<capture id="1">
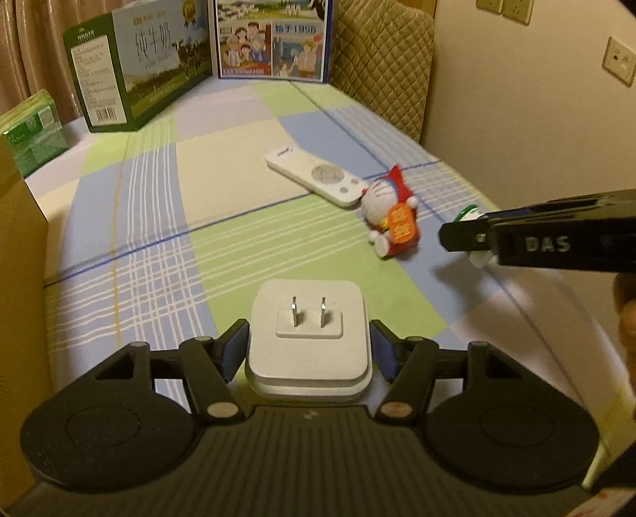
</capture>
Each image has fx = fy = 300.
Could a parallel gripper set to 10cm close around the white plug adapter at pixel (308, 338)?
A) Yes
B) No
A)
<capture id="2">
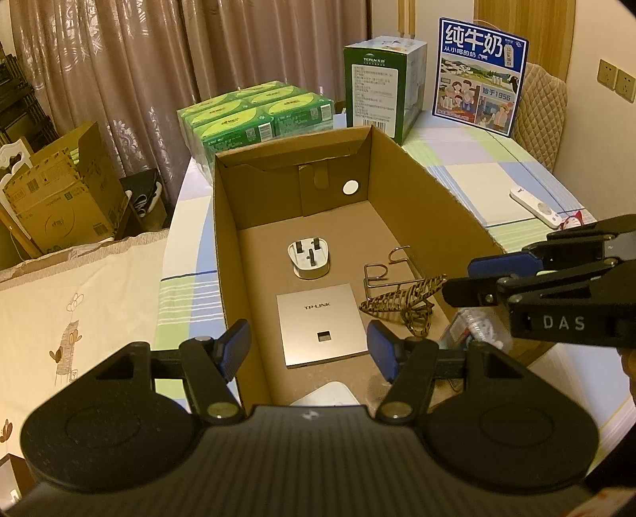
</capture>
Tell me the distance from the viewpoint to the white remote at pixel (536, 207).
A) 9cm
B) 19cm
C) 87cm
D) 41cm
D)
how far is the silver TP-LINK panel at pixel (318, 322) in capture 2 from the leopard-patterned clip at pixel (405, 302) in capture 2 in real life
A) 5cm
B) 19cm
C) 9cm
C)
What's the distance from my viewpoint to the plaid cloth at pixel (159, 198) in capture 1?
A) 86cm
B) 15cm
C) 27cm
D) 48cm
C)
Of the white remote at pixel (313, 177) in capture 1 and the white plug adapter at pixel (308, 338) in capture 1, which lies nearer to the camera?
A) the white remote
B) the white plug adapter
B)
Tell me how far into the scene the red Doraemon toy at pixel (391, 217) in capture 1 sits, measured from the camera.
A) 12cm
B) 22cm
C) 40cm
B)
